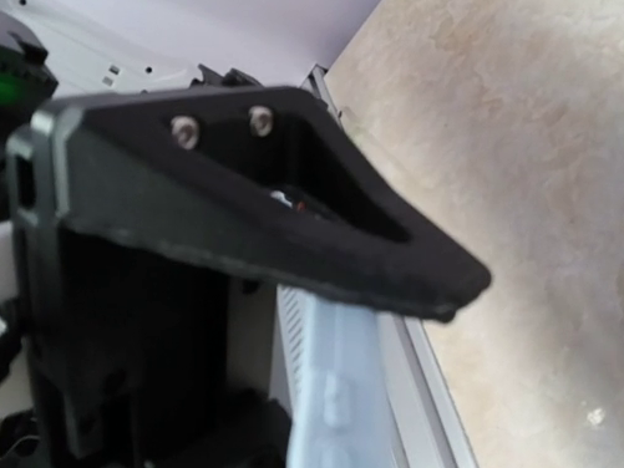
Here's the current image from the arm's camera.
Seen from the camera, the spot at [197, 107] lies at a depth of 13 cm.
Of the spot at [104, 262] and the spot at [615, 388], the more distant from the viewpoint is the spot at [615, 388].
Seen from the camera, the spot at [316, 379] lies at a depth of 8 cm.
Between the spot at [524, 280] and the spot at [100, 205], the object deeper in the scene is the spot at [524, 280].
